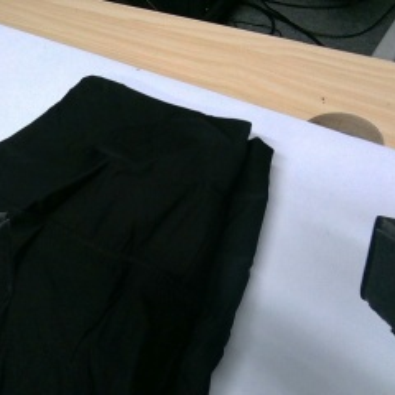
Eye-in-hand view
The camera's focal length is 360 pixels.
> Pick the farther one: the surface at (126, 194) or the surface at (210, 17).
The surface at (210, 17).
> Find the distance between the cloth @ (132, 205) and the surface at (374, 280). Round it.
11 cm.
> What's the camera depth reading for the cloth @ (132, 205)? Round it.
17 cm.
